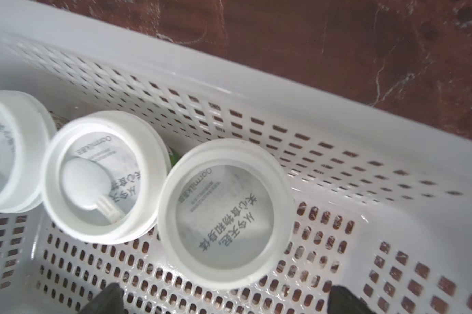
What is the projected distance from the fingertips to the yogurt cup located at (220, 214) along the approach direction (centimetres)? 3.6cm
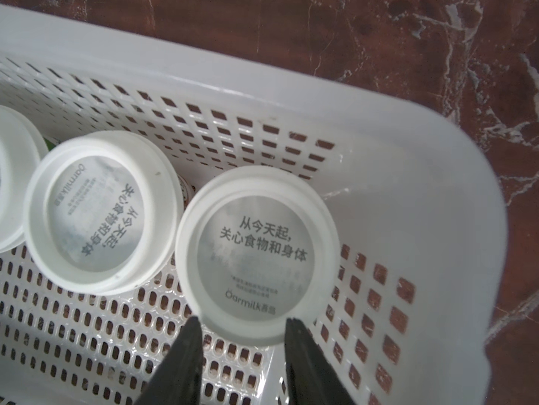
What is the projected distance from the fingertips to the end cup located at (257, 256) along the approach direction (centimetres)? 2.1cm
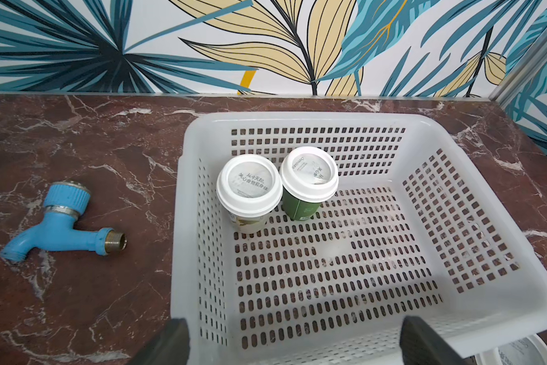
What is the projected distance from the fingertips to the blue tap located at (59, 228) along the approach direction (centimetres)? 16.6cm
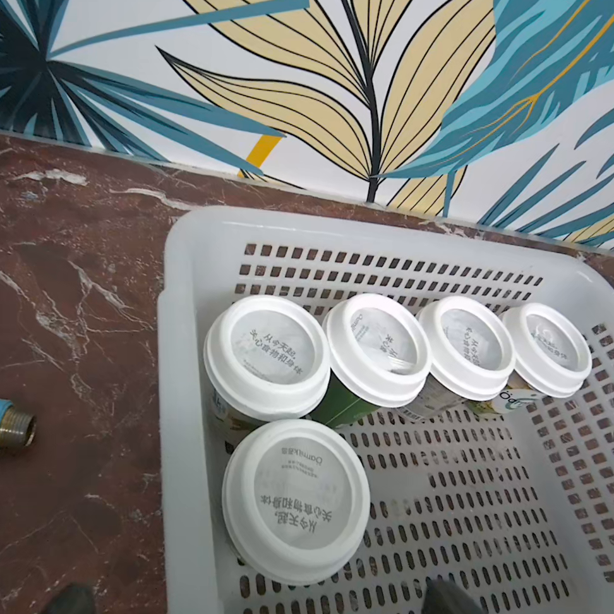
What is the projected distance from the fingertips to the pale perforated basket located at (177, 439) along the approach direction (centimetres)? 7.6cm
